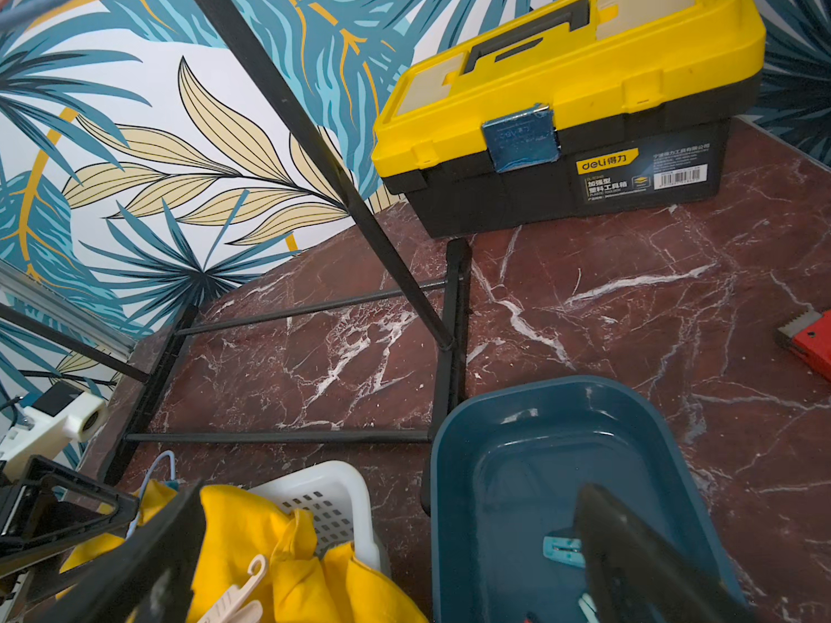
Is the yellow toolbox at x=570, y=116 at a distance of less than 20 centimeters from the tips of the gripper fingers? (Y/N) N.
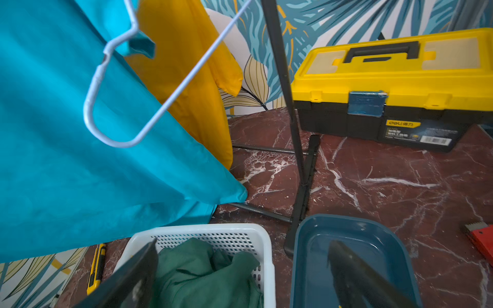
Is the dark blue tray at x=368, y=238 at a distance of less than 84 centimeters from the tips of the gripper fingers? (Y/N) Y.
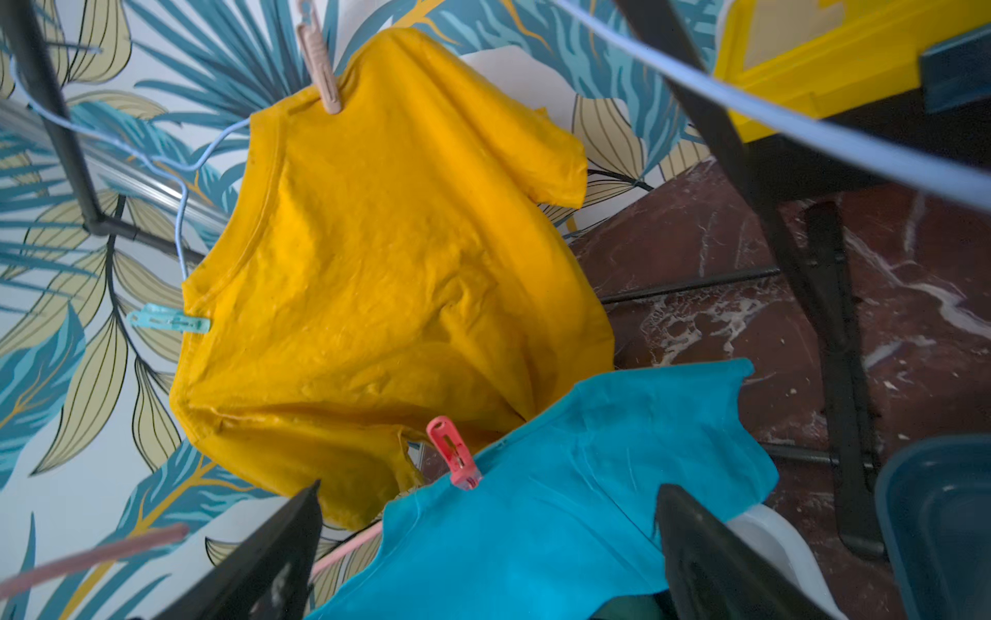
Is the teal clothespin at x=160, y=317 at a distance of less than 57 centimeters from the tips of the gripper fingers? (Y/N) Y.
